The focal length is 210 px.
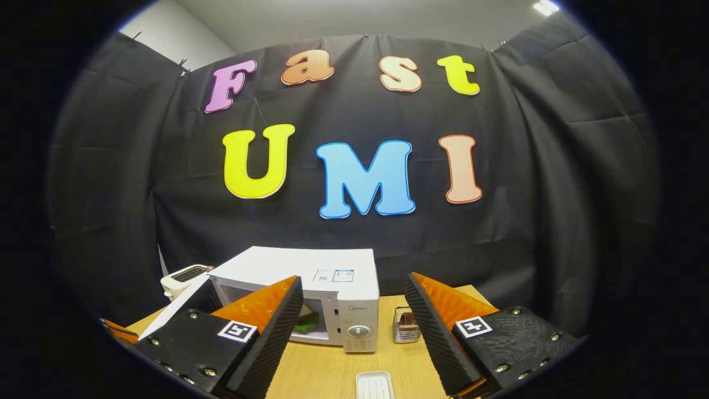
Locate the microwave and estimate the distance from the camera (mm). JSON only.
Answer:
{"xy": [324, 274], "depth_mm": 445}

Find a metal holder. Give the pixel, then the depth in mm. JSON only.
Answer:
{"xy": [405, 324], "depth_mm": 424}

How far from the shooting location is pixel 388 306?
615 mm

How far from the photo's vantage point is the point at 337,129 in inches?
27.96

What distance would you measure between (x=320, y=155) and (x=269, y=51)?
2.233 ft

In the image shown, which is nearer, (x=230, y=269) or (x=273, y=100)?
(x=230, y=269)

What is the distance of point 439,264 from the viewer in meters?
0.725

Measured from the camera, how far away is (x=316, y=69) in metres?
0.684

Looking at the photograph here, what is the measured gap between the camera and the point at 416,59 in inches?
27.68

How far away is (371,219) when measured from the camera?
2.397 ft

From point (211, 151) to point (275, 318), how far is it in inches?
33.79

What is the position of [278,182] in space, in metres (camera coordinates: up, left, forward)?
(0.067, 0.267, 0.690)

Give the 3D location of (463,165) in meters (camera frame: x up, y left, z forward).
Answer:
(0.147, -0.432, 0.723)

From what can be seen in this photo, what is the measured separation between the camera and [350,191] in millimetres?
725

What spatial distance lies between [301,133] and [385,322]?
78.2 cm

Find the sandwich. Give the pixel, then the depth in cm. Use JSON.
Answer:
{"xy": [308, 324], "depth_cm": 45.3}

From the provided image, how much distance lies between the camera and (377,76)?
0.705 m

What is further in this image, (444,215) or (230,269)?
(444,215)

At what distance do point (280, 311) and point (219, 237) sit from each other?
805 millimetres
